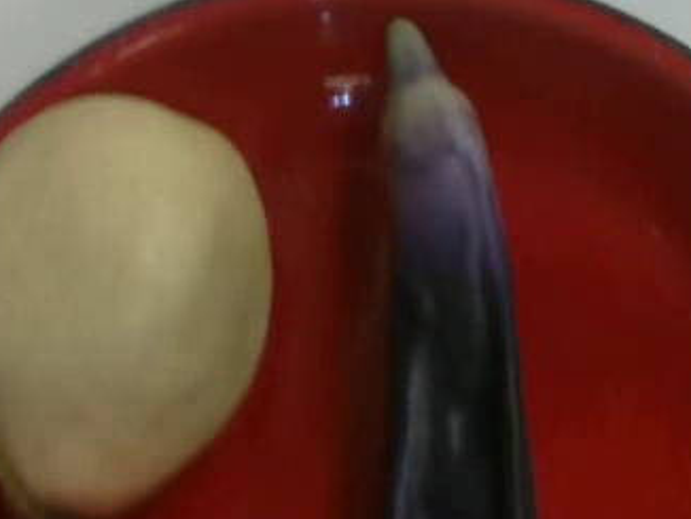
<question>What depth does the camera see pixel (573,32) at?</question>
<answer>Pixel (573,32) appears at a camera distance of 31.1 centimeters.</answer>
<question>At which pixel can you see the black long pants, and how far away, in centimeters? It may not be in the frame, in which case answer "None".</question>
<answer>None</answer>
